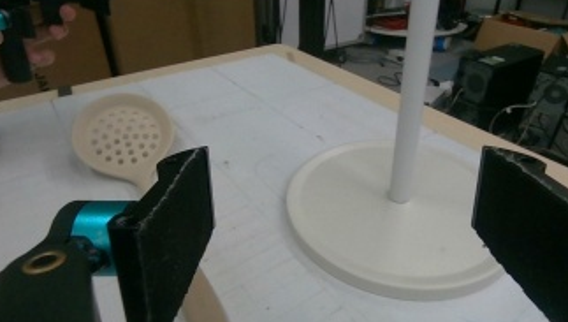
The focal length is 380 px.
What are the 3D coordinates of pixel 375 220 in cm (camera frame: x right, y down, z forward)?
(7.8, 5.1, 32.2)

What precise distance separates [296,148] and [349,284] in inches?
7.86

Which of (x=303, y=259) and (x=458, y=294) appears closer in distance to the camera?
(x=458, y=294)

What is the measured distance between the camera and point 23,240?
335mm

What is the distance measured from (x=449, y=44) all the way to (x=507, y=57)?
5.006ft

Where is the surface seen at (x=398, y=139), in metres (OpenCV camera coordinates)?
(0.096, -0.018, 0.315)

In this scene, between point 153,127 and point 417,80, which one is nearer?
point 417,80

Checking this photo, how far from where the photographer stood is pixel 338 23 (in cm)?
284.8

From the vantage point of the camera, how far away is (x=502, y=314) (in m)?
0.256

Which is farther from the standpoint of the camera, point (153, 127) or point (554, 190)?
point (153, 127)

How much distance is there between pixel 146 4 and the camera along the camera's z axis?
63.51 inches

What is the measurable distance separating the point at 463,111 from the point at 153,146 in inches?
66.59

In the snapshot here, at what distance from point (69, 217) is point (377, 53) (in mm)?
3129

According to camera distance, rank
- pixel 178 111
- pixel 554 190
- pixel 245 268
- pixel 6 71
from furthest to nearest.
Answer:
pixel 178 111 > pixel 6 71 > pixel 245 268 > pixel 554 190

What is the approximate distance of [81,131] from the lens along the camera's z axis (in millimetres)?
422

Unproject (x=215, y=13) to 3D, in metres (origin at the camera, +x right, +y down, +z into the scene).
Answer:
(-0.314, -0.682, 1.770)

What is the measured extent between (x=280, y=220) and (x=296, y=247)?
0.035m

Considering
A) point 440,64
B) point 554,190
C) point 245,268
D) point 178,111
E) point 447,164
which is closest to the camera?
point 554,190

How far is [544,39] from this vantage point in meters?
2.315

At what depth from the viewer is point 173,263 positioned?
0.082 m

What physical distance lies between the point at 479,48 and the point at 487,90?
1.365 metres

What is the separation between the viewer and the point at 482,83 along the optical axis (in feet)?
5.413

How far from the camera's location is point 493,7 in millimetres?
3279
